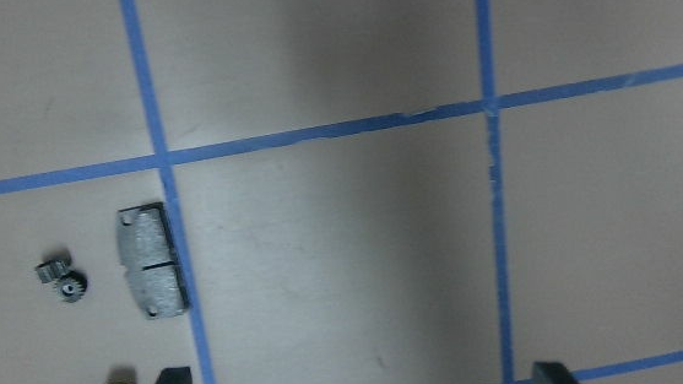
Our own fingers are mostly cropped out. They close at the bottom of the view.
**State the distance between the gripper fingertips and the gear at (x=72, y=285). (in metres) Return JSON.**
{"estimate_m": 0.325}

